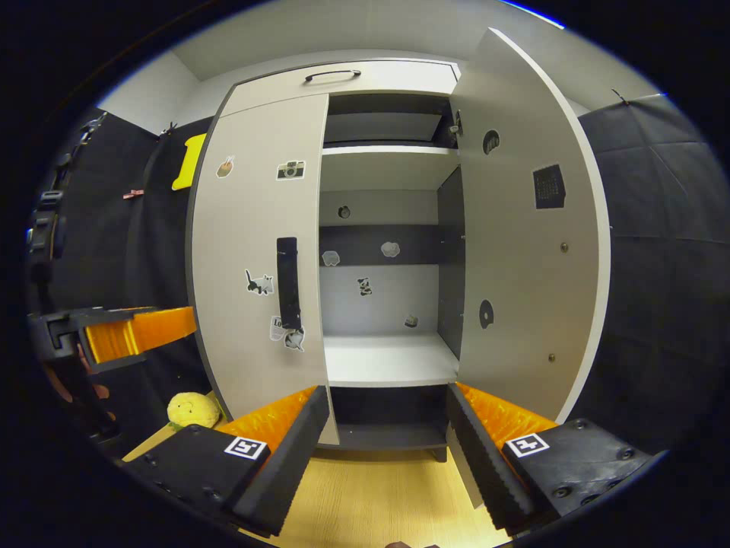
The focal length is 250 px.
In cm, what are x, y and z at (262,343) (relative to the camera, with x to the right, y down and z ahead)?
(-17.2, 12.9, 36.4)

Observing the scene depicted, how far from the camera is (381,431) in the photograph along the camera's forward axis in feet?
1.466

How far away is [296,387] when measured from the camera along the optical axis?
388 millimetres

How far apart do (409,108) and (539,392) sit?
2.024ft

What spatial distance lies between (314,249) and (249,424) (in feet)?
0.978

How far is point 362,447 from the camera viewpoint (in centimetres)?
39.2

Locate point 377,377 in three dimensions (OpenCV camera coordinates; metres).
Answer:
(0.020, 0.211, 0.401)

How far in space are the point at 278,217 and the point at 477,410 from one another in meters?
0.363

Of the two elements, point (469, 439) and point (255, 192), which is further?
point (255, 192)

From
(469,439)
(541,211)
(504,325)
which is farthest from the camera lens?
(504,325)

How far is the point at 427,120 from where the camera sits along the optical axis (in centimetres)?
48.0

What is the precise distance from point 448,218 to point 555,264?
0.402 meters

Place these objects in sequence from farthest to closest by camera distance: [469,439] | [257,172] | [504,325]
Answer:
[257,172] > [504,325] > [469,439]

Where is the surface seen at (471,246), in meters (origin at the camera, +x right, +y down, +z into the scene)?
(0.156, -0.047, 0.331)

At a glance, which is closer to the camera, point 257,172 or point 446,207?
point 257,172

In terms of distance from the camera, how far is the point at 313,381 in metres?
0.387

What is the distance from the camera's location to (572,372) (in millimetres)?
114

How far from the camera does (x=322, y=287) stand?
2.166 ft

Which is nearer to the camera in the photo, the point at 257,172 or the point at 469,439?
the point at 469,439

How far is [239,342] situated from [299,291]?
145mm

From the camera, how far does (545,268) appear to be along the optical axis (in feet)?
0.537

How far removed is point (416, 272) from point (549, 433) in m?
0.592

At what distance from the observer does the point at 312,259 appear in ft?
1.185
